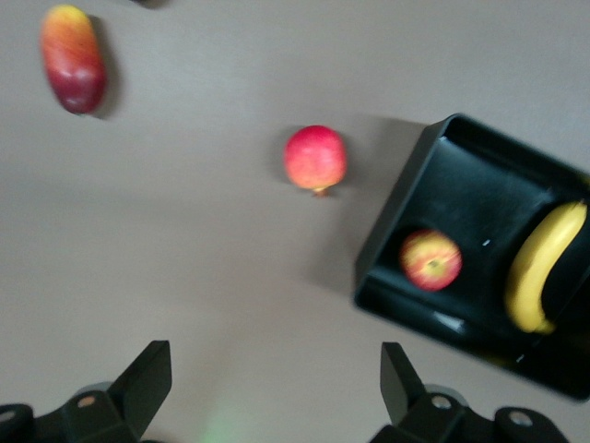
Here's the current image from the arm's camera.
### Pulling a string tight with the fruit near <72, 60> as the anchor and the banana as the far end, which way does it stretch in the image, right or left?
right

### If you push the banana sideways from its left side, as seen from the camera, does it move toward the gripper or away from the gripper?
away from the gripper

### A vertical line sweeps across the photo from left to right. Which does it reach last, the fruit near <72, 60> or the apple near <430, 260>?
the apple

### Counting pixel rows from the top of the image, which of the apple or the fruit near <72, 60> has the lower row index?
the fruit

